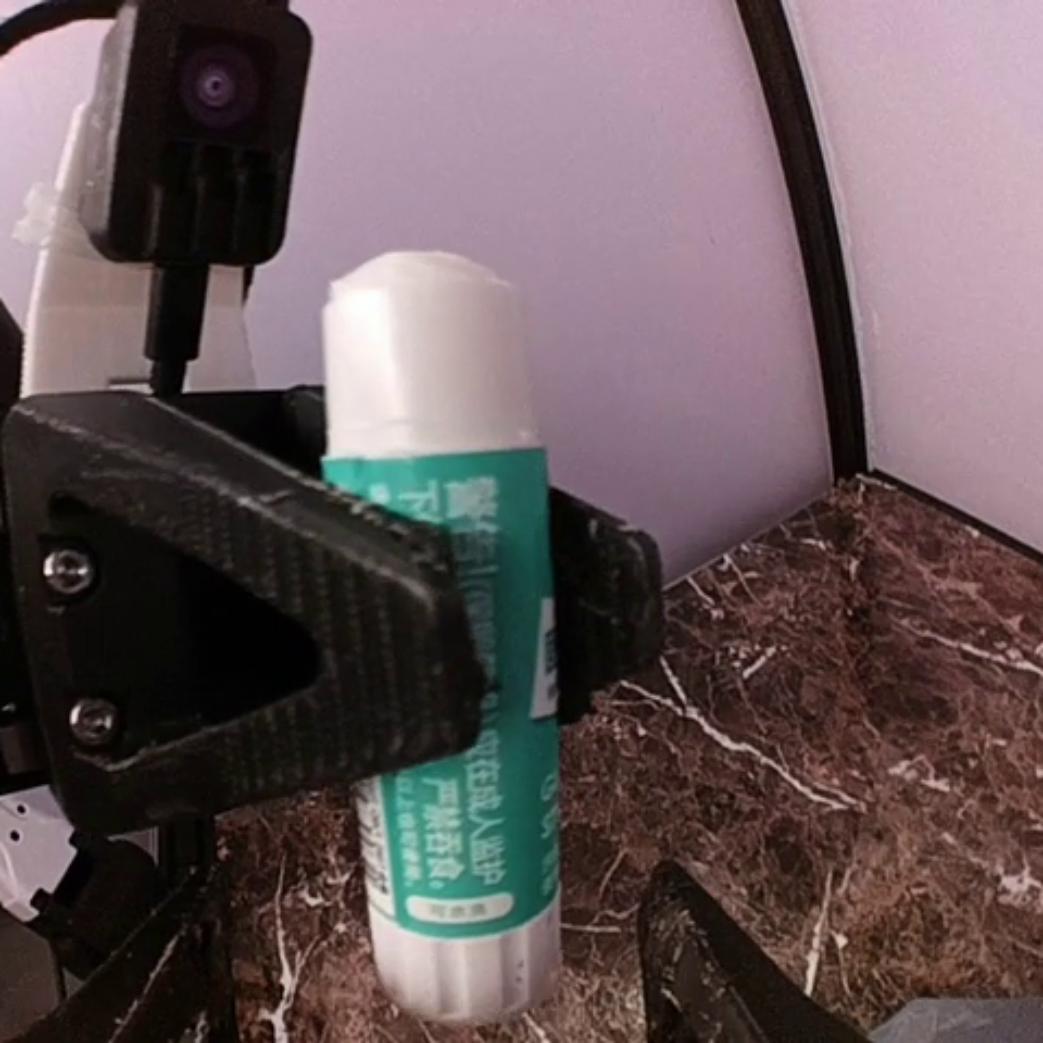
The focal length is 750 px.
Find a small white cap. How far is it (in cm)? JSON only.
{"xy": [422, 327], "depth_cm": 6.9}
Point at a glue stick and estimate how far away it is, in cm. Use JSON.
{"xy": [433, 429], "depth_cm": 6.9}
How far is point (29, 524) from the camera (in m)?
0.094
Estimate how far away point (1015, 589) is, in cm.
46.7
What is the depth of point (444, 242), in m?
0.525
